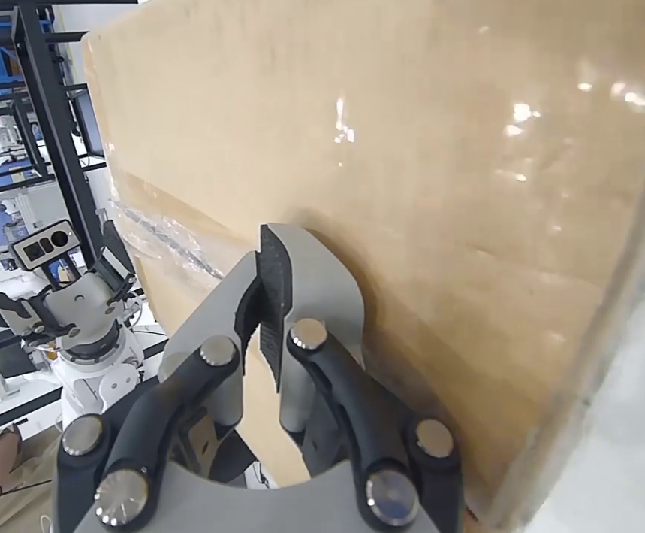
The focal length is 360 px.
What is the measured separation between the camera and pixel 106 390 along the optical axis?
419 millimetres

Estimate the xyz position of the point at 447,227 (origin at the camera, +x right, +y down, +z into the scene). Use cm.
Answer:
(2.8, -0.8, 8.5)

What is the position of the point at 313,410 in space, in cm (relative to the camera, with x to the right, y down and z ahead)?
(-0.3, 3.2, 8.3)

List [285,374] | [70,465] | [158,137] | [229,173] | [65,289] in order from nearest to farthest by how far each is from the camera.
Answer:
[70,465] → [285,374] → [229,173] → [158,137] → [65,289]

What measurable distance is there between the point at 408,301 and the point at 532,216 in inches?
1.52

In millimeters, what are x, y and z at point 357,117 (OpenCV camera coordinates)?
(8, -34, 84)

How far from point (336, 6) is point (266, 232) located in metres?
0.06

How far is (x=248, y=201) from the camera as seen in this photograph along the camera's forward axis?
0.431 feet

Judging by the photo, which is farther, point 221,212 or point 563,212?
point 221,212

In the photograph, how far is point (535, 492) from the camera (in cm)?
9.5

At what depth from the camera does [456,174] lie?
79 mm

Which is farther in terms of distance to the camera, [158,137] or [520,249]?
[158,137]

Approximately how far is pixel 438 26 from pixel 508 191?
35 mm

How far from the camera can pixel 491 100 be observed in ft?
0.22

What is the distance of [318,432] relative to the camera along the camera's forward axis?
8.2 centimetres

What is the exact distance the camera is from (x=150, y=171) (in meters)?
0.20

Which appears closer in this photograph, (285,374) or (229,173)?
(285,374)

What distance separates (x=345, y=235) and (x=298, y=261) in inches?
0.64

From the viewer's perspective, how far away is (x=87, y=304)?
326mm

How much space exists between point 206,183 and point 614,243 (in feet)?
0.46

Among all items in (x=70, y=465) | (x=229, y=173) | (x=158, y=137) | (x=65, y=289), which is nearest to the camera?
(x=70, y=465)

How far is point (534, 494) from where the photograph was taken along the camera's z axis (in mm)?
95
